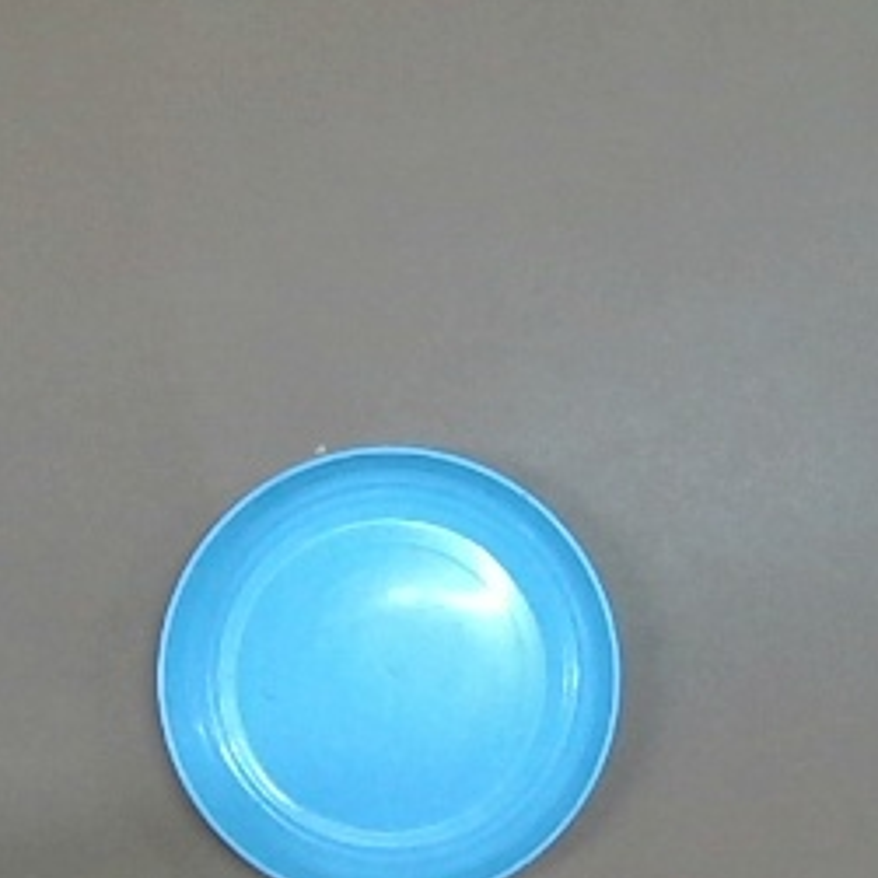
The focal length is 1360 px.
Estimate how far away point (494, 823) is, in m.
0.591
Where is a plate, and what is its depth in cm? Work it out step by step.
Position in the image: (386, 659)
Edges: (159, 678), (617, 678)
Size in pixels = 617 - 159 = 458 px
Real size ≈ 19.8 cm
Distance from the camera = focal length × real size / size in pixels = 1360 × 19.8 / 458 = 58.8 cm
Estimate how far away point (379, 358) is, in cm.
60.2
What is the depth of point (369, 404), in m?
0.603
